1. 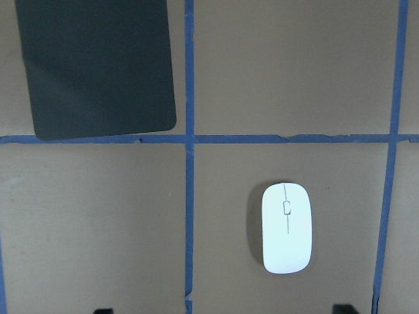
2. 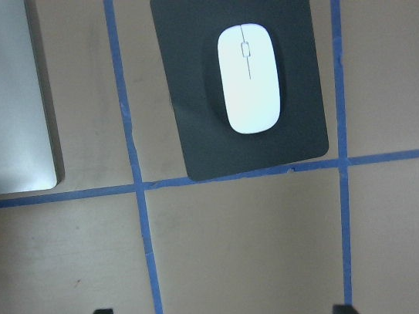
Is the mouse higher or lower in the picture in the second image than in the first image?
Higher.
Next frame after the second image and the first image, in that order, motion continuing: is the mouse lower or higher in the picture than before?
Lower.
